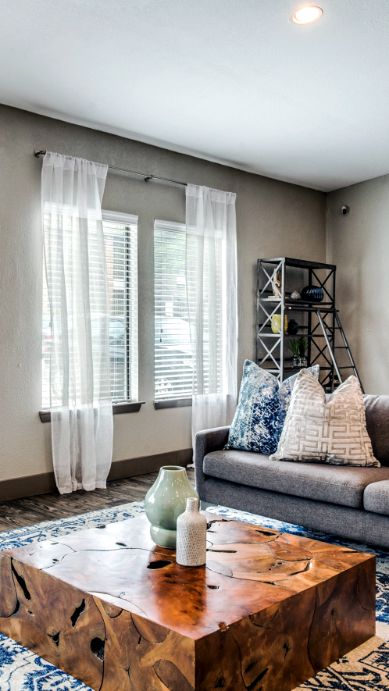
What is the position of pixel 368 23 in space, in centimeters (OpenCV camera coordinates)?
(92, -171, 317)

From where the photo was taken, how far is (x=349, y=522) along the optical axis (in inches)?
112

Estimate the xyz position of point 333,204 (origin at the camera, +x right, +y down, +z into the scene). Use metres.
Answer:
(1.52, -1.53, 6.47)

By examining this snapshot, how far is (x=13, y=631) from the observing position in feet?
6.76

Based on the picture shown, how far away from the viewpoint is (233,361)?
540 centimetres

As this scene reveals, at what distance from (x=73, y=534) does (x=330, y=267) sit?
14.9 ft

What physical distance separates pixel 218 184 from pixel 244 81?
1686 millimetres

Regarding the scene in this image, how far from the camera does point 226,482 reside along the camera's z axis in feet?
11.4

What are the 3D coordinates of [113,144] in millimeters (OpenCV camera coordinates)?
(-643, -1596, 4726)

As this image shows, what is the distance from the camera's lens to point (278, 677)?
172 cm

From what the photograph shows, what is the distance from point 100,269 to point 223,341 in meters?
1.40

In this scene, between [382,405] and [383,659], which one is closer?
[383,659]

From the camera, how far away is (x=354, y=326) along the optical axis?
6.28 metres

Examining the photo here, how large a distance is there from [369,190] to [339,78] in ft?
8.01

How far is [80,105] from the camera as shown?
4.14m

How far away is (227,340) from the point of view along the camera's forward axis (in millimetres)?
5390

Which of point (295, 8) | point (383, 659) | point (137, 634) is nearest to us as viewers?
point (137, 634)

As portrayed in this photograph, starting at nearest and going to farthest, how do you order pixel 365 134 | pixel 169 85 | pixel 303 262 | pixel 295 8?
pixel 295 8, pixel 169 85, pixel 365 134, pixel 303 262

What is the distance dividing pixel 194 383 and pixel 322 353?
1.59 m

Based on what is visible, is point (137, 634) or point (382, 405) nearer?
point (137, 634)

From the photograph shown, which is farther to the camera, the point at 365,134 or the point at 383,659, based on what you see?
the point at 365,134

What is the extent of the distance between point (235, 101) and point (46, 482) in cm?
301

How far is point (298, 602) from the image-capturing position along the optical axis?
174 cm
